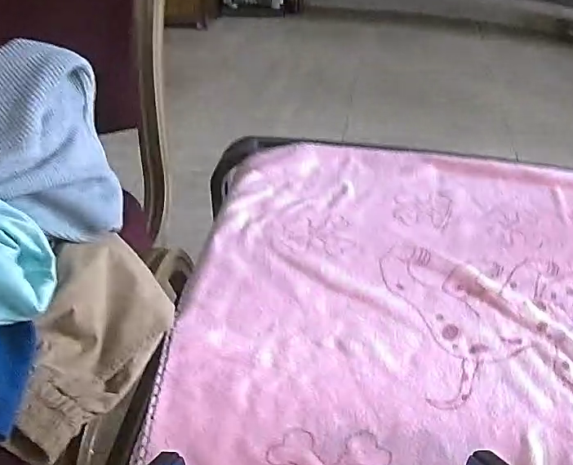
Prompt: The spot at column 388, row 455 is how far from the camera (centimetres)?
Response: 38

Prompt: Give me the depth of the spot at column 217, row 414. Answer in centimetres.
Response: 40

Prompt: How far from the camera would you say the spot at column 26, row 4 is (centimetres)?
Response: 53

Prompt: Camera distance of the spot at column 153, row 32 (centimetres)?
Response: 53

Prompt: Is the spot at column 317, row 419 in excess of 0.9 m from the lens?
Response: no

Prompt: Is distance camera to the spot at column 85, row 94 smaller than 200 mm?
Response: no

